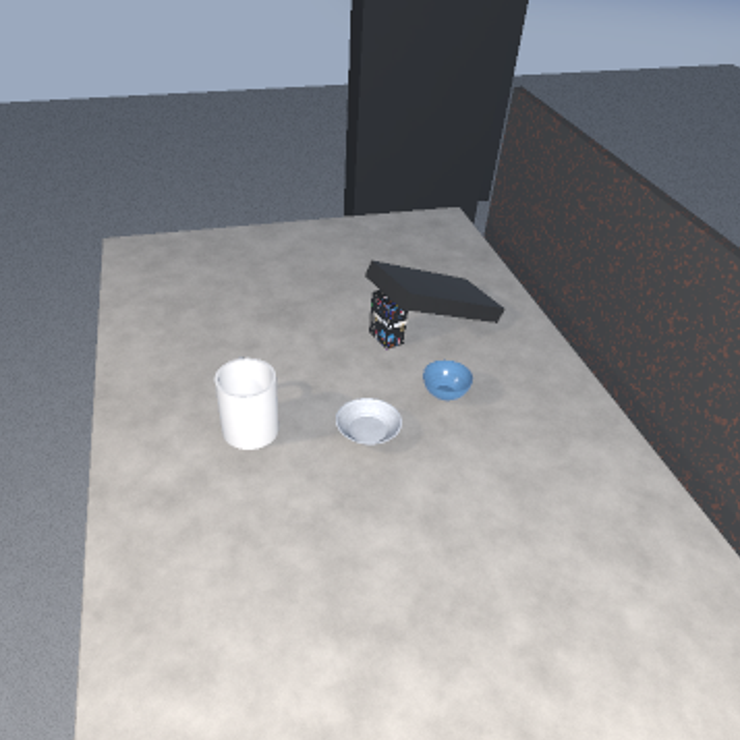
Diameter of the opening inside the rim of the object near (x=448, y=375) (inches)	3.1
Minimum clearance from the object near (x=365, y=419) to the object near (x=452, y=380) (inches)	2.8
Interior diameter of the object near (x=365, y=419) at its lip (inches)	3.8
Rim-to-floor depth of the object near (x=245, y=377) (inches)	4.0
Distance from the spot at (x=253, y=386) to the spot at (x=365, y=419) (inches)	7.2
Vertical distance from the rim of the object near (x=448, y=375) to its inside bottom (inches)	1.5
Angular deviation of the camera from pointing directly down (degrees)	51
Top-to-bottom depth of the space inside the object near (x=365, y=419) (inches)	0.8
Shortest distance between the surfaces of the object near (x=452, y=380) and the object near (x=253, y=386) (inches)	9.6
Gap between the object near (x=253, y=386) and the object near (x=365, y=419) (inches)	3.5
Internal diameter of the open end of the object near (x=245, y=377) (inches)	3.1
